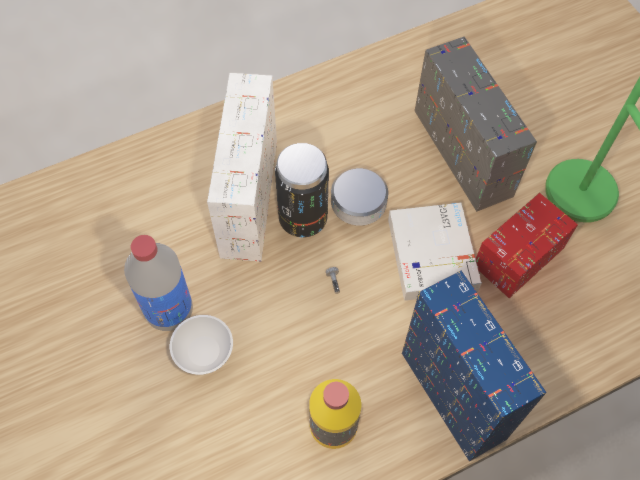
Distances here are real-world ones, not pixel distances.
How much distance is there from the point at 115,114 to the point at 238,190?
1.140m

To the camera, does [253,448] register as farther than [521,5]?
No

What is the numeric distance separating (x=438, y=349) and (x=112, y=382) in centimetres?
44.5

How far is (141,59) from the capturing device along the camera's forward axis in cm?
215.0

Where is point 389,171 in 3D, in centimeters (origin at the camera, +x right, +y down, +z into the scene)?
(10.8, -10.6, 124.4)

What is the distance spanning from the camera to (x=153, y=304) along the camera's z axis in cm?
103.5

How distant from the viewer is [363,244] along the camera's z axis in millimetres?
1183

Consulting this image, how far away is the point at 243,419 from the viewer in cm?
105.9

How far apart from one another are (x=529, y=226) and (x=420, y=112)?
0.909ft

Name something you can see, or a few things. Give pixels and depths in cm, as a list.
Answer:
- bottle (158, 283): 99.7 cm

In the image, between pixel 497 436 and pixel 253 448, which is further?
pixel 253 448

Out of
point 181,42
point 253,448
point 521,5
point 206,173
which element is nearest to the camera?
point 253,448

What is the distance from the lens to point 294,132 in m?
1.277

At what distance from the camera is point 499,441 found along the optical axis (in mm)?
1020

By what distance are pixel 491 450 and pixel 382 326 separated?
0.219 m

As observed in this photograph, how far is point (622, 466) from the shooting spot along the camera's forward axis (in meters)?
1.651

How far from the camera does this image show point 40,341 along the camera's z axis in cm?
110.9

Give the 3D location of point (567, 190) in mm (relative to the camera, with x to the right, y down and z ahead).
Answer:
(374, -75, 1213)
